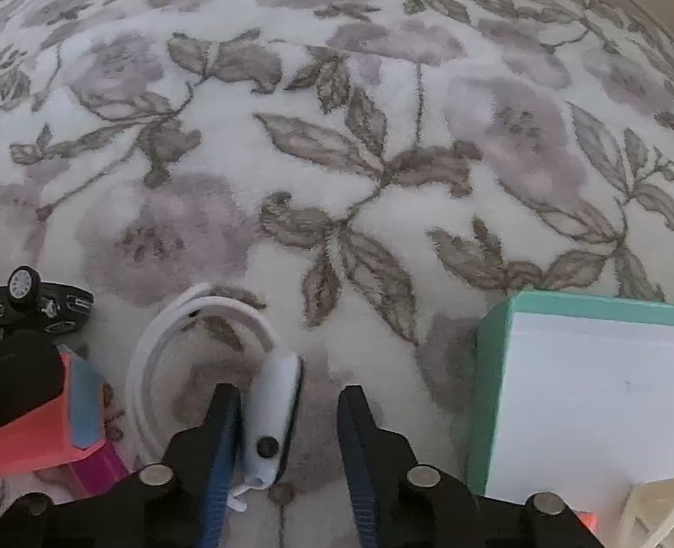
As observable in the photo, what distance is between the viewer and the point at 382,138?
173 mm

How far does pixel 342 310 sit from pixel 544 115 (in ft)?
0.462

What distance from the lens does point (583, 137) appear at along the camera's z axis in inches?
7.08

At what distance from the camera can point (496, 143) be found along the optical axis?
17.5 centimetres

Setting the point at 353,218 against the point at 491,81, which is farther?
the point at 491,81

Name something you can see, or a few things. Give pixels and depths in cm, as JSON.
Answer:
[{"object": "white strap", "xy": [146, 361], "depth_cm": 13.0}, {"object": "teal-rimmed box", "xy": [486, 392], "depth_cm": 11.7}, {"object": "white watch", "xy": [274, 413], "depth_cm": 11.2}]

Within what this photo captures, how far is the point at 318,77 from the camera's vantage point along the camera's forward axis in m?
0.183

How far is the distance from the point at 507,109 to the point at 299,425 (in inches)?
6.53

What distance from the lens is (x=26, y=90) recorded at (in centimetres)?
19.1

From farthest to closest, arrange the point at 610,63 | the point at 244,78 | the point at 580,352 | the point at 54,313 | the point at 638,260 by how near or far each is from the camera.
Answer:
the point at 610,63, the point at 244,78, the point at 638,260, the point at 580,352, the point at 54,313

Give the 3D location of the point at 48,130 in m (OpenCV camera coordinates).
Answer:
(-0.149, -0.078, 0.175)

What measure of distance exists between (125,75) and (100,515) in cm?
21.2

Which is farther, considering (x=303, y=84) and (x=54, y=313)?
(x=303, y=84)

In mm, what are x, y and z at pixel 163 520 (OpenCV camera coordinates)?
(-30, 44, 61)

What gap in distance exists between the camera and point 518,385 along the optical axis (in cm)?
13.3

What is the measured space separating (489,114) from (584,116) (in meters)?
0.059

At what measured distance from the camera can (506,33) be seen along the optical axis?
212 mm

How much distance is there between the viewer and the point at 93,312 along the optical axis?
0.140 metres
